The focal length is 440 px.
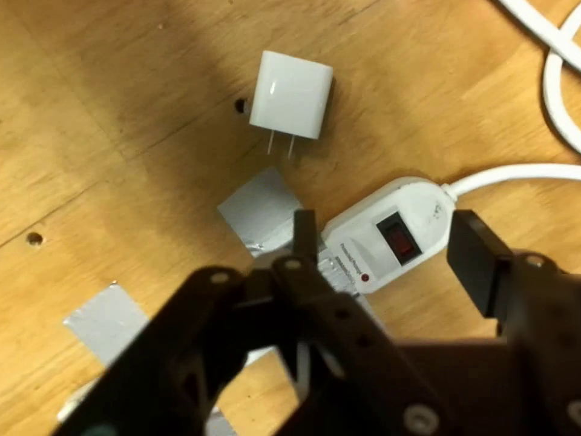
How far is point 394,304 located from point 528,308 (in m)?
0.226

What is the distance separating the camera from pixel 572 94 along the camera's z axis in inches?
11.07

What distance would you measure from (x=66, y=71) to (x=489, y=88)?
261 mm

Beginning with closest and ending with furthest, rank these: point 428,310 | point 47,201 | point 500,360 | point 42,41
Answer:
point 500,360, point 42,41, point 47,201, point 428,310

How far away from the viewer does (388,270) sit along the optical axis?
275 mm

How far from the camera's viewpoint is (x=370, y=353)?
0.263ft

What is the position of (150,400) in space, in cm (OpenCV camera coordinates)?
(-2.4, 3.2, 7.8)

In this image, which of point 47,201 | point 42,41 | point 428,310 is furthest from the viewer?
point 428,310

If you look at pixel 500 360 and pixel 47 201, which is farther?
pixel 47 201

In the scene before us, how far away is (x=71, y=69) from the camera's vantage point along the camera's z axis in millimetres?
274

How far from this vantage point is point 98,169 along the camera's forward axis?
0.288 meters

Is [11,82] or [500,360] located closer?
[500,360]

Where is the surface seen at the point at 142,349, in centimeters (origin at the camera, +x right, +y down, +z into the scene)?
(-2.9, 2.6, 9.1)

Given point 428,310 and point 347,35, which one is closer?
point 347,35

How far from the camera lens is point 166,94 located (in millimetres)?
278

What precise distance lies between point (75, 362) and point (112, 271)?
73 mm

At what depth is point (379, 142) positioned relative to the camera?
28.7 centimetres

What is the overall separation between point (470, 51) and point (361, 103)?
7.6 cm

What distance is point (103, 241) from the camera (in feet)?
0.978

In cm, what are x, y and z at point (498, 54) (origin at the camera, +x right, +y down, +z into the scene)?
(13.2, -10.4, 27.5)

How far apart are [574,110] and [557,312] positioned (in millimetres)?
251

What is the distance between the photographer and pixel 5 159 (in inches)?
11.21

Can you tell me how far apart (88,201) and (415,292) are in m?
0.228
